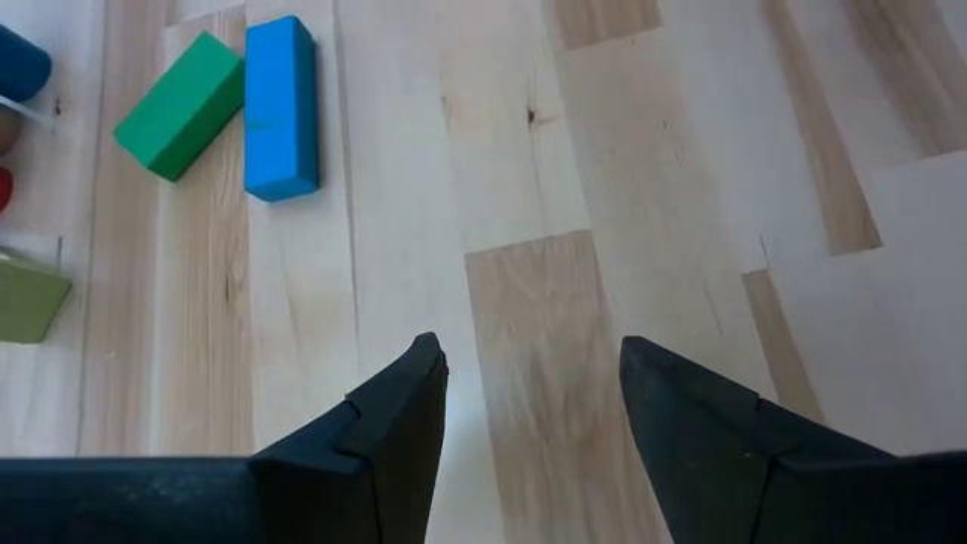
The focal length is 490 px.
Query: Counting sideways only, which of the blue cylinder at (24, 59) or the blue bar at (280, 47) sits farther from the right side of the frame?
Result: The blue cylinder.
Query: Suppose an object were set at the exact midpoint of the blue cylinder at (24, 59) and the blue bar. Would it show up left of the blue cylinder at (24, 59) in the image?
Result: No.
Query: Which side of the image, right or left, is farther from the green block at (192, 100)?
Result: Right.
